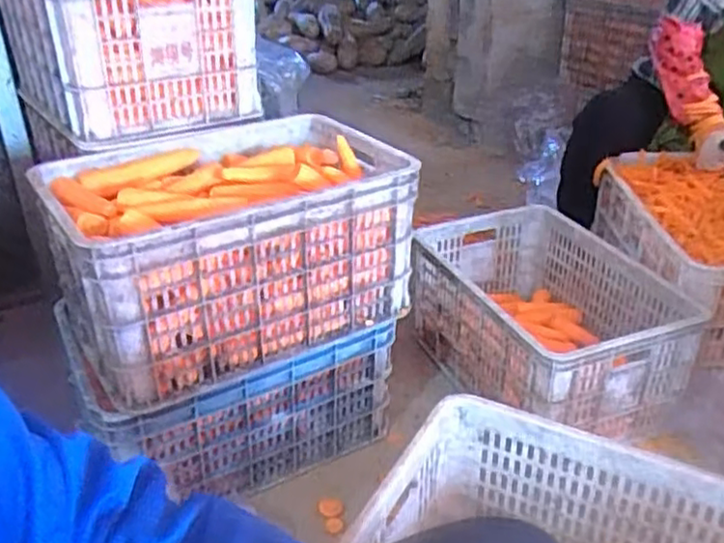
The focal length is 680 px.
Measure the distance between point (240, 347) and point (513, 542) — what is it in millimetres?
597

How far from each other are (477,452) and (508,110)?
66.82 inches

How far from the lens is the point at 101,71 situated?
45.58 inches

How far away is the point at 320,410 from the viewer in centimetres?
119.7

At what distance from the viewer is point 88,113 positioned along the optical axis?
1.16 metres

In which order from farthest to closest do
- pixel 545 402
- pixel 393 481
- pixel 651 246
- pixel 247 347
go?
pixel 651 246
pixel 545 402
pixel 247 347
pixel 393 481

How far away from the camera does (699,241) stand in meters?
1.45

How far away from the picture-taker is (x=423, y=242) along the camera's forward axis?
148.0cm

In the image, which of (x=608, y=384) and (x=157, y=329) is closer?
(x=157, y=329)

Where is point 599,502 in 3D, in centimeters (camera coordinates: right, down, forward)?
(32.8, 31.9, 94.0)

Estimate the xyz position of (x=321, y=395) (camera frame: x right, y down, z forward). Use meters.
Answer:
(-0.069, 0.214, 1.177)

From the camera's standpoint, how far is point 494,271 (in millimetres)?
1647

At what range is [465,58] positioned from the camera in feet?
8.62

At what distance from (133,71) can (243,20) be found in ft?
0.92

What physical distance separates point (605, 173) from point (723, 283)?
1.580 ft

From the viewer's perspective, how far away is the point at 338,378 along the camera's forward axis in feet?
3.86

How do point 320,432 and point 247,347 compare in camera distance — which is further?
point 320,432

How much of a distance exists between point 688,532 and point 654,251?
0.68 meters

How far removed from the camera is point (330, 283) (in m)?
1.08

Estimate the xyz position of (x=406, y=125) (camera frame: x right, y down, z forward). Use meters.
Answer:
(0.188, -0.611, 2.846)

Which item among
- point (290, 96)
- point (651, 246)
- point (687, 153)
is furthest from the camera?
point (290, 96)

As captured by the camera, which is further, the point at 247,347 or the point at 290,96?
the point at 290,96

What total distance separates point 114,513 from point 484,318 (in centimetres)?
98.9
